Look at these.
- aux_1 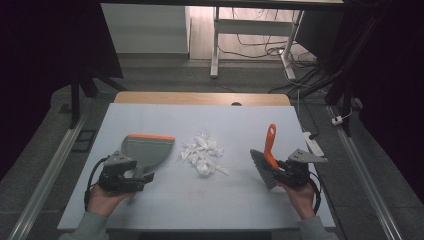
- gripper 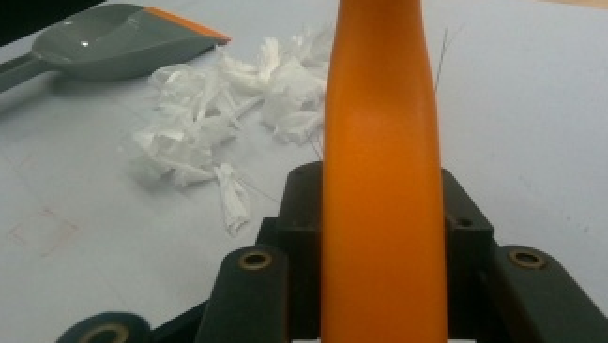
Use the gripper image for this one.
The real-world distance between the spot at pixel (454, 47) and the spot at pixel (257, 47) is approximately 18.0 centimetres.
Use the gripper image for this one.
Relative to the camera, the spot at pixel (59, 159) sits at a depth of 31.7 centimetres.
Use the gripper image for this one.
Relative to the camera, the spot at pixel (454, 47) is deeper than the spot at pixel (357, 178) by 24.8 centimetres.
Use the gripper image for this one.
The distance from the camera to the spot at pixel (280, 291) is 6.4 centimetres.
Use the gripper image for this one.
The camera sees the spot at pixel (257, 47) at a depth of 39.1 centimetres.
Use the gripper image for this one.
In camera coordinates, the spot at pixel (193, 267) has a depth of 22.0 centimetres.
